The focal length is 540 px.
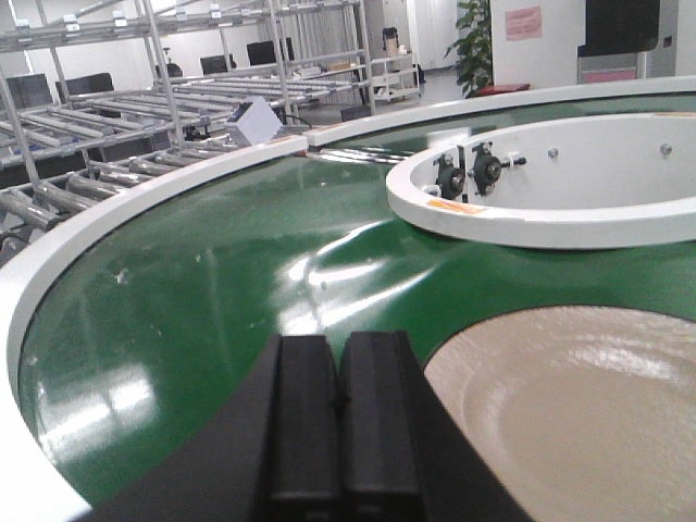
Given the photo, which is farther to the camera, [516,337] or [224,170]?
[224,170]

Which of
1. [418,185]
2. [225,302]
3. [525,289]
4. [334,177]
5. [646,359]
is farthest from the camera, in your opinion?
[334,177]

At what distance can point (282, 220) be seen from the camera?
86.0 cm

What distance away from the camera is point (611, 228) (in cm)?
56.6

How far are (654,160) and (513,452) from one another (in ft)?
2.918

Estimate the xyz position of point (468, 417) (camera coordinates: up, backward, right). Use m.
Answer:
(-0.110, -0.328, 0.080)

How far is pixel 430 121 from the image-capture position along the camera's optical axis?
1.528m

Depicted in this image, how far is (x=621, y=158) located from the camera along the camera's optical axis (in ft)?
3.406

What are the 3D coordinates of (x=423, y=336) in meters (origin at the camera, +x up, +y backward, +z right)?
(-0.088, -0.476, 0.077)

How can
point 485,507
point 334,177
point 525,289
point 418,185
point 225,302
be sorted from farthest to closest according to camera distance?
point 334,177 > point 418,185 > point 225,302 > point 525,289 > point 485,507

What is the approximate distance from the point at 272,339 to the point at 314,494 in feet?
0.137

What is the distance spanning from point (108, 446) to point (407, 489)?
0.383m

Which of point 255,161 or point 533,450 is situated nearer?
point 533,450

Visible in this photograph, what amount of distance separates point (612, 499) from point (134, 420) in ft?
1.086

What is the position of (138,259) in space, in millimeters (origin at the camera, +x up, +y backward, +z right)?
(-32, -775, -287)

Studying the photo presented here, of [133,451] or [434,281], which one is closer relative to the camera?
[133,451]

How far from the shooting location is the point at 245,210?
3.107 ft

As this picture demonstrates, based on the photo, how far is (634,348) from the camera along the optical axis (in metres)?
0.361

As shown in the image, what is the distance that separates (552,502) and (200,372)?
302 millimetres

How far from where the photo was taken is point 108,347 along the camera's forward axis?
21.11 inches

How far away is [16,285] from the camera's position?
64.7cm

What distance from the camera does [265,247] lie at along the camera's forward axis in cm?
75.3

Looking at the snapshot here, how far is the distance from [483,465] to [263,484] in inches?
1.27
